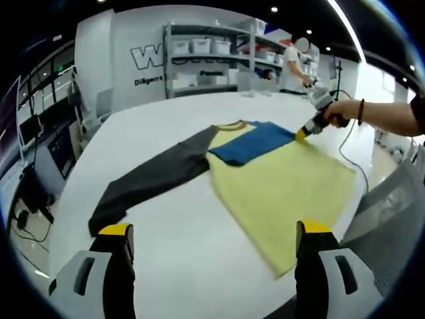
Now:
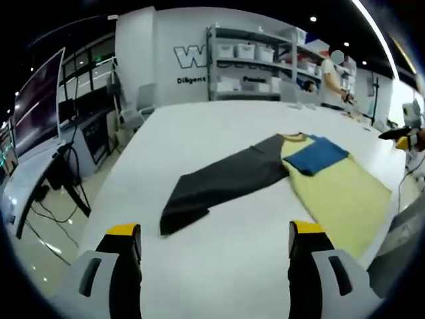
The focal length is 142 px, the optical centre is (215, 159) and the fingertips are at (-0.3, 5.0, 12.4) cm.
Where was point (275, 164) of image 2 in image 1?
[199, 157]
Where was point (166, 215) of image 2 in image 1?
[93, 220]
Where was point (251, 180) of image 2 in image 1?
[170, 177]
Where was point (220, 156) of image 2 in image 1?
[149, 157]
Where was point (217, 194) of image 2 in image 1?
[136, 195]
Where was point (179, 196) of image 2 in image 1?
[104, 202]
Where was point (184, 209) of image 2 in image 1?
[107, 213]
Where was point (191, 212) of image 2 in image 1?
[112, 215]
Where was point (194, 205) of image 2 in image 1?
[115, 208]
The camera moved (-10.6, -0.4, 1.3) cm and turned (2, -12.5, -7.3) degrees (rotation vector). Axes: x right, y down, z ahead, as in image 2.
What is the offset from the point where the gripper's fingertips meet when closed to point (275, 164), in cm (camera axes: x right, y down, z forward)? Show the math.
Same point in image 1: (199, 157)
Lens distortion: too large to triangulate
Estimated depth ≈ 30.7 cm
Right of the camera ≈ 13.9 cm
Down from the camera ≈ 1.1 cm
From the fingertips = (right, down, depth) - fingertips = (13.9, 1.1, 30.7) - (-0.3, 5.0, 12.4) = (14.2, -3.9, 18.3) cm
Between the fingers? no
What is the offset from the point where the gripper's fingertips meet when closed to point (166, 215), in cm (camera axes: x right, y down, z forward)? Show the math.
Same point in image 1: (93, 220)
Lens distortion: too large to triangulate
Estimated depth ≈ 18.8 cm
Right of the camera ≈ -7.2 cm
Down from the camera ≈ 8.2 cm
From the fingertips = (right, down, depth) - fingertips = (-7.2, 8.2, 18.8) - (-0.3, 5.0, 12.4) = (-6.9, 3.2, 6.4) cm
Between the fingers? no
